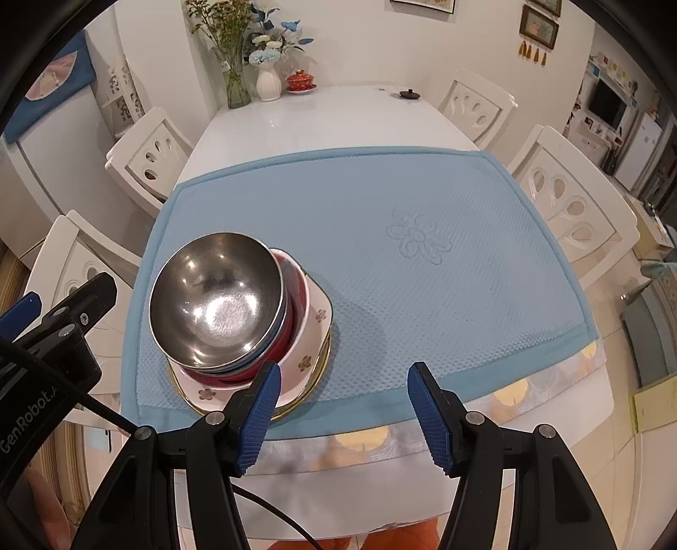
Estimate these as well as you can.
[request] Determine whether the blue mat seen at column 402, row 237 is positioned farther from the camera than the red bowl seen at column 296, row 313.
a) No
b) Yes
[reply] b
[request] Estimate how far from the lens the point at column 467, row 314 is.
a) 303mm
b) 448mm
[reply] a
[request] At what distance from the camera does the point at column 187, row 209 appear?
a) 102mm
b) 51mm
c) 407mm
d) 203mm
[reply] c
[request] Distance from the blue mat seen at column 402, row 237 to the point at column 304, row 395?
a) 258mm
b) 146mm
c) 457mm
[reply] a
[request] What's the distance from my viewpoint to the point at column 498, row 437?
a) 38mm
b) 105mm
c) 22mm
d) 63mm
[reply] d
